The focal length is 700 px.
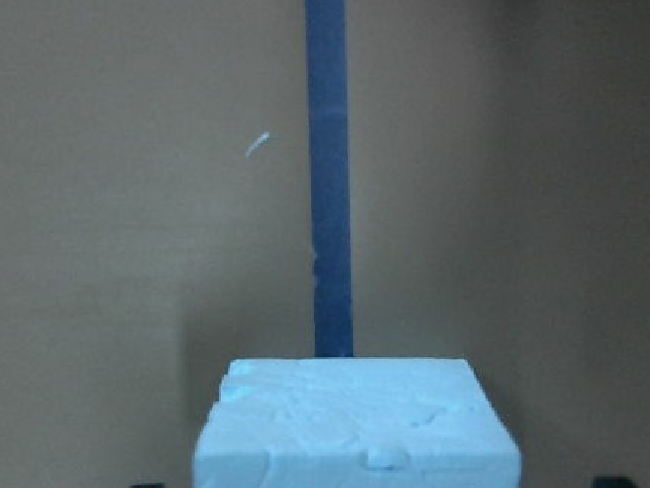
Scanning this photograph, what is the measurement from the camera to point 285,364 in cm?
16.8

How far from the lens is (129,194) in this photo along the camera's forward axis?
179 millimetres

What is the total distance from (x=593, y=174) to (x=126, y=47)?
12.2 centimetres

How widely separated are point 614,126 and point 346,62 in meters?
0.069

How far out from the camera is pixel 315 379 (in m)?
0.159

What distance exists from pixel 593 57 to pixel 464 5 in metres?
0.035

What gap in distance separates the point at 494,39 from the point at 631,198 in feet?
0.175

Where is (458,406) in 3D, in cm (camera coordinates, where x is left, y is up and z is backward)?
(-2.8, -3.4, -14.4)

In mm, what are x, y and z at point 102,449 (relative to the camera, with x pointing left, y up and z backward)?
(60, -56, -187)

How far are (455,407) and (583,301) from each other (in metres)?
0.058

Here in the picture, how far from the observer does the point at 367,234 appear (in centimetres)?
18.0

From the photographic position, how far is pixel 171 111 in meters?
0.177

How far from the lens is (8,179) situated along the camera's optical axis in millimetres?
179

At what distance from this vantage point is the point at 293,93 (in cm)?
17.6

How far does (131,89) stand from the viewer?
0.577 ft

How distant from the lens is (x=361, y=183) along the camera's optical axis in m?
0.178

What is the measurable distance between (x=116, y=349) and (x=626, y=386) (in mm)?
135

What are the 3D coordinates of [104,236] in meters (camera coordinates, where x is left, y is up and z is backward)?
(0.057, 0.002, -0.181)
